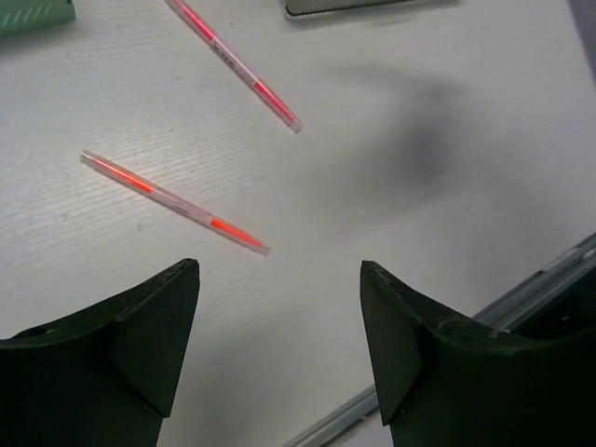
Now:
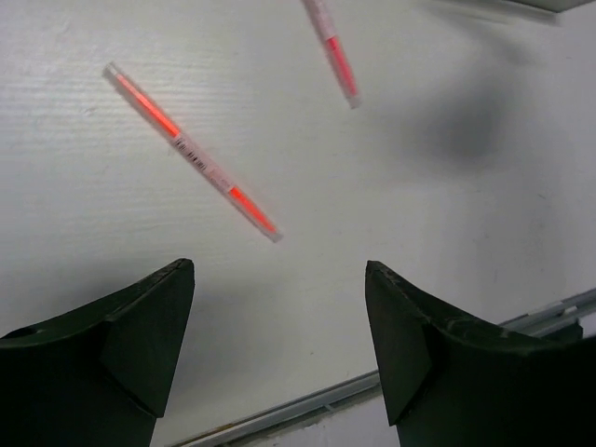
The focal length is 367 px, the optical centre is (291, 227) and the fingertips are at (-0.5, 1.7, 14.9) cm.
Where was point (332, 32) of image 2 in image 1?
[255, 77]
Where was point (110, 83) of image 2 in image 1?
[88, 165]
